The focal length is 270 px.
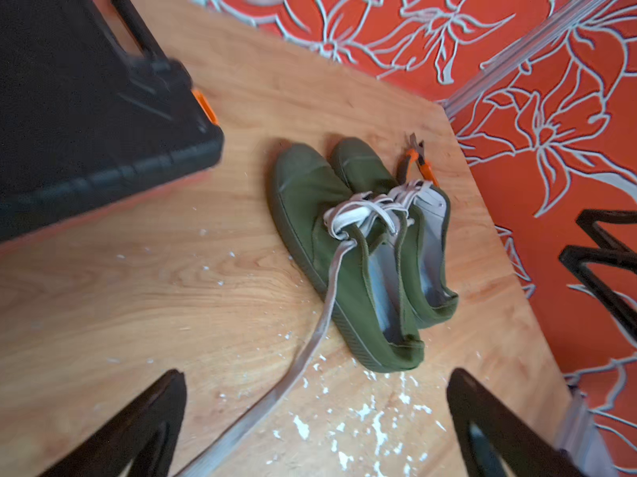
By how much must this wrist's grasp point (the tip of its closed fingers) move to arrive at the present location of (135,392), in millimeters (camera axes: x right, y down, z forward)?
(-126, 52, 90)

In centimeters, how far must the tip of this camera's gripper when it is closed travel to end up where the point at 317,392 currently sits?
18.9

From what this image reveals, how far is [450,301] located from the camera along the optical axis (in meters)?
0.340

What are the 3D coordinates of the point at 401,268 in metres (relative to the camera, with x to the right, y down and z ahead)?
(0.100, 0.033, 0.325)

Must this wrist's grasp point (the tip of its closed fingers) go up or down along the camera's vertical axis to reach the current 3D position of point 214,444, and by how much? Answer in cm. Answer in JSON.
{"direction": "down", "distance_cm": 9.6}

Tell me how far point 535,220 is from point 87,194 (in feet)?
2.760

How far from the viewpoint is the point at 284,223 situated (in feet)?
0.918

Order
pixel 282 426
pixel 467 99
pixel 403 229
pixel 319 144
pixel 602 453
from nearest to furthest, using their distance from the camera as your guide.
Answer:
1. pixel 282 426
2. pixel 403 229
3. pixel 319 144
4. pixel 602 453
5. pixel 467 99

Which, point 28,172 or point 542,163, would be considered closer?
point 28,172

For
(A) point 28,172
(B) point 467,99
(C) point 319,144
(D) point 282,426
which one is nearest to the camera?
(A) point 28,172

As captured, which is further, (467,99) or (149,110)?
(467,99)

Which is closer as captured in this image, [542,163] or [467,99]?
[542,163]

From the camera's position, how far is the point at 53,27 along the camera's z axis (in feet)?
0.578

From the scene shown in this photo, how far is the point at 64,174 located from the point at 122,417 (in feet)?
0.506

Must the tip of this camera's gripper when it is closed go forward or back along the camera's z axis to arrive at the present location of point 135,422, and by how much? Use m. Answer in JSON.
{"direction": "back", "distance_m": 0.023}

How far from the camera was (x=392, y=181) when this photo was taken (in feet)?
1.267

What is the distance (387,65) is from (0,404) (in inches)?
27.73

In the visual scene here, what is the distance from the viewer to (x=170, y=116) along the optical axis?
20.7 centimetres

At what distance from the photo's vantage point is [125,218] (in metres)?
0.216

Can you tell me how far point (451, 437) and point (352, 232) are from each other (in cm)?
28.2

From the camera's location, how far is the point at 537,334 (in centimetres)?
58.7

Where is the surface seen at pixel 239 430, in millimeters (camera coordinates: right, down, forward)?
(-62, 142, 215)

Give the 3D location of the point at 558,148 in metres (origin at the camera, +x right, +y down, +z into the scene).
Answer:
(0.554, -0.195, 0.619)

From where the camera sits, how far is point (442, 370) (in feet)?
1.229

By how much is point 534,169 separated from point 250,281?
0.740 metres

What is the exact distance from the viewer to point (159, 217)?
23.2 centimetres

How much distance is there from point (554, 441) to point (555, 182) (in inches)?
19.67
